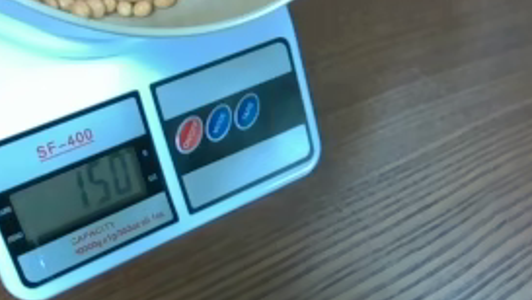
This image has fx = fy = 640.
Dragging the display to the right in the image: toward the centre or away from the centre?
toward the centre

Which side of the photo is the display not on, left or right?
right

